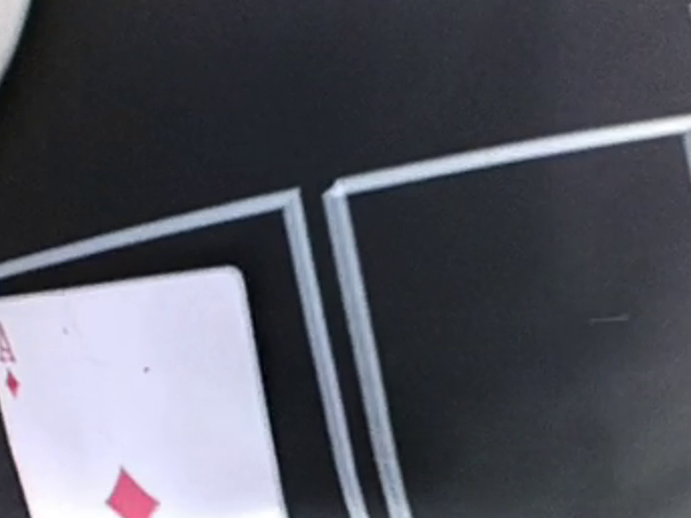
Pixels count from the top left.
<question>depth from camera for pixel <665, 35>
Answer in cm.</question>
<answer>11.0</answer>
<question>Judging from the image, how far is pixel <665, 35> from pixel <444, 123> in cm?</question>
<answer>4.4</answer>
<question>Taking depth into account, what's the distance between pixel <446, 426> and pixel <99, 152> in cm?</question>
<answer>8.5</answer>
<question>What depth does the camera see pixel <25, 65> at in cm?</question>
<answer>13.1</answer>
